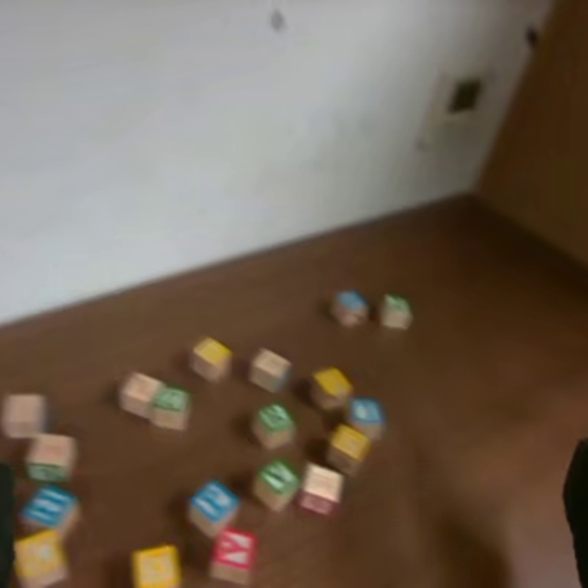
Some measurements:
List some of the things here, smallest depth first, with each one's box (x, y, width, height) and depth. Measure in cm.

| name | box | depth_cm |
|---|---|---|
| wooden alphabet block | [211, 529, 45, 56] | 43.6 |
| wooden alphabet block | [21, 487, 59, 54] | 44.5 |
| wooden alphabet block | [189, 480, 49, 57] | 46.9 |
| wooden alphabet block | [26, 434, 51, 48] | 47.9 |
| wooden alphabet block | [253, 461, 48, 50] | 49.5 |
| wooden alphabet block | [299, 464, 44, 50] | 50.1 |
| wooden alphabet block | [0, 394, 47, 44] | 50.8 |
| wooden alphabet block | [327, 425, 42, 50] | 54.1 |
| wooden alphabet block | [150, 387, 41, 44] | 54.5 |
| wooden alphabet block | [253, 403, 43, 46] | 54.7 |
| wooden alphabet block | [119, 372, 44, 46] | 55.1 |
| wooden alphabet block | [312, 368, 41, 42] | 59.8 |
| wooden alphabet block | [191, 338, 41, 44] | 60.4 |
| wooden alphabet block | [250, 350, 41, 42] | 60.4 |
| wooden alphabet block | [332, 291, 37, 36] | 72.2 |
| wooden alphabet block | [379, 296, 33, 34] | 72.9 |

